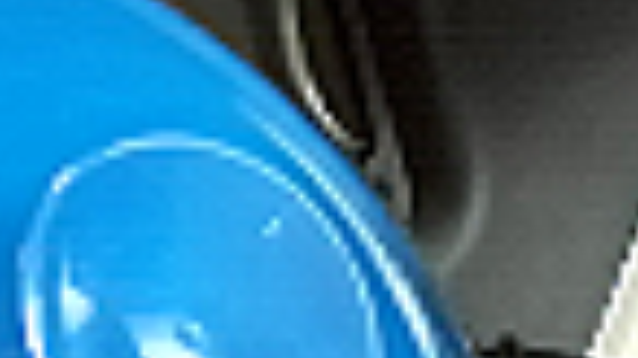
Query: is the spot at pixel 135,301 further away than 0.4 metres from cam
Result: No.
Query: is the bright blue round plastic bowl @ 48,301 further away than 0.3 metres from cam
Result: No.
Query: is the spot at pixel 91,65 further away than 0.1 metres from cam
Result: Yes.
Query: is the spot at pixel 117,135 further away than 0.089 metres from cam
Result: Yes.
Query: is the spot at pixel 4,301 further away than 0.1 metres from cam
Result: Yes.
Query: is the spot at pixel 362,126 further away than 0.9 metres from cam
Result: No.
